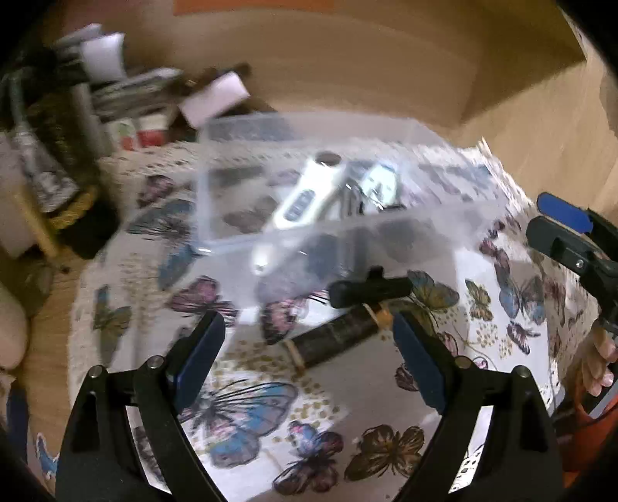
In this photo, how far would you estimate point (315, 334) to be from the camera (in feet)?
0.473

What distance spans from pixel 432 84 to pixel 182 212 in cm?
43.9

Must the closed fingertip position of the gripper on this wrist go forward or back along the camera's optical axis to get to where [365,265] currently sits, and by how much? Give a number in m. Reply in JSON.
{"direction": "forward", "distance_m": 0.032}

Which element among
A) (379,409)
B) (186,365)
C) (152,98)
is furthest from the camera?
(152,98)

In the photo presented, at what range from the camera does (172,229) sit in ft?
0.601

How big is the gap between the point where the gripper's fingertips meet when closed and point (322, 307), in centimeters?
3.5

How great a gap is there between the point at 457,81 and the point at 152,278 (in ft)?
1.796

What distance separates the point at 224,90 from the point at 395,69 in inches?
10.47

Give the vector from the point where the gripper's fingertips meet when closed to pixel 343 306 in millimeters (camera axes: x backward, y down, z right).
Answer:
(-26, 3, 23)

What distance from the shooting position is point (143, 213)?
0.185 meters

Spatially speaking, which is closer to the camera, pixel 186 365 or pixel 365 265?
pixel 186 365

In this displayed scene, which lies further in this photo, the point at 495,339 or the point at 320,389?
the point at 495,339

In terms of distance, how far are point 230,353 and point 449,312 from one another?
172mm

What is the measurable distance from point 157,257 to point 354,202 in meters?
0.184

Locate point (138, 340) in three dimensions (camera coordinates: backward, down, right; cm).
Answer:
(-12.4, 6.3, -12.0)

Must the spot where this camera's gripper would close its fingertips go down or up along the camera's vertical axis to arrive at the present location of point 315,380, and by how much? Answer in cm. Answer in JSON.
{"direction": "down", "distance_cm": 4.6}

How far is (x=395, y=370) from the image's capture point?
138mm

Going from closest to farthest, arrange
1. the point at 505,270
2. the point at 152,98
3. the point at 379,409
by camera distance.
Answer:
the point at 379,409, the point at 152,98, the point at 505,270

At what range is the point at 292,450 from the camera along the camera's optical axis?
101mm

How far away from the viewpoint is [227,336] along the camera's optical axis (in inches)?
5.55

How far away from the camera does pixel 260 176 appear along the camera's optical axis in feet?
0.822

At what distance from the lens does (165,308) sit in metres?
0.144

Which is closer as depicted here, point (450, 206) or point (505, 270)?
point (450, 206)

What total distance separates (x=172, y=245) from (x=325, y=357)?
14.8cm

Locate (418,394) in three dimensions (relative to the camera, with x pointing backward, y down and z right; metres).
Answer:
(-0.127, 0.098, 0.074)

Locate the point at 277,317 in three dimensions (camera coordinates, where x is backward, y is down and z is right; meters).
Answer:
(-0.155, 0.046, -0.022)

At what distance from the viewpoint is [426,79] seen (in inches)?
11.64
